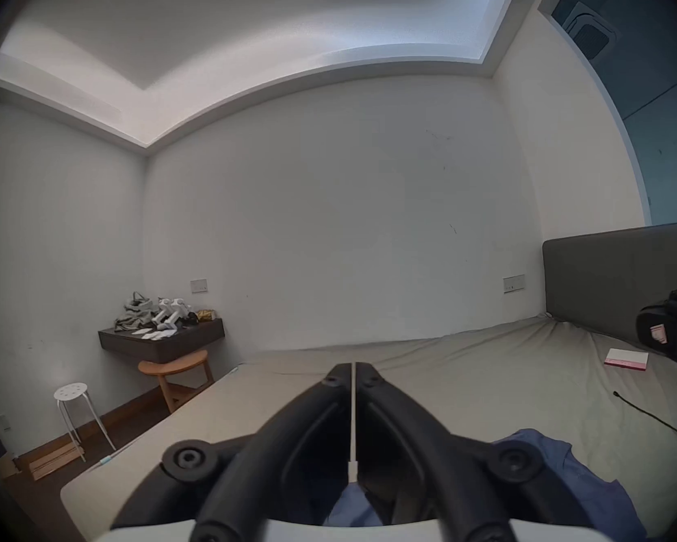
<question>Report the depth value at the surface at column 209, row 181. Use m.</question>
<answer>About 1.52 metres.</answer>
<question>Is it the surface at column 444, row 183 or the surface at column 199, row 373 that's farther from the camera?</question>
<answer>The surface at column 199, row 373 is the farther one.</answer>
<question>Compute the depth of the surface at column 264, row 141 in camera coordinates. Use m.</question>
<answer>Looks like 1.44 metres.</answer>
<question>What's the spatial distance between the surface at column 209, row 181 and the surface at column 264, row 141? Use m.</question>
<answer>Somewhere around 0.52 metres.</answer>
